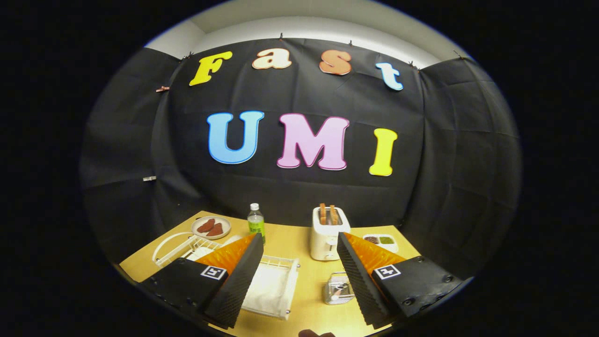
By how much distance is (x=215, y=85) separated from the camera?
63.6 centimetres

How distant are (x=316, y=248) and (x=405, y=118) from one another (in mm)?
988

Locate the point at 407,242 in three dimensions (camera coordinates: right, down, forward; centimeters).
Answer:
(49.2, 36.9, 53.6)

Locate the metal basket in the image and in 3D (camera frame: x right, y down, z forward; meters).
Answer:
(338, 288), at (0.098, 0.370, 0.311)

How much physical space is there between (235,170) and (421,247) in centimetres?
135.8

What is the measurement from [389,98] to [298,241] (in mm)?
1044

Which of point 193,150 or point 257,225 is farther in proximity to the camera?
point 193,150

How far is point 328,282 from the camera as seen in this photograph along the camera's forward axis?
0.305 metres

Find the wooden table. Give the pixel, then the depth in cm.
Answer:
(290, 243), 58.5 cm

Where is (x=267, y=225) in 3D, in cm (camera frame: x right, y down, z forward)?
(-18.1, 28.8, 71.1)

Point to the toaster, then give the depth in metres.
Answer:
(326, 234), 0.441 metres

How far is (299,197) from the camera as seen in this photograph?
2.548 feet

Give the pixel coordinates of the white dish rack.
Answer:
(273, 285)

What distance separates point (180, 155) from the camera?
68.7 cm

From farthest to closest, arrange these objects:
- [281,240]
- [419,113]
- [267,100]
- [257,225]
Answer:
[419,113]
[267,100]
[281,240]
[257,225]

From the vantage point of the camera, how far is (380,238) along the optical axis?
60.1 centimetres

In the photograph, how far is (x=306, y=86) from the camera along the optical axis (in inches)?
27.14

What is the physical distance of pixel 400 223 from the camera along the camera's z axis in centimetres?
90.8

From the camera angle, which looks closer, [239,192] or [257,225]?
[257,225]

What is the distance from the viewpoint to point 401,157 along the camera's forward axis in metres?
0.808

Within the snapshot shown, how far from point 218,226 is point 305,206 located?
0.453 metres
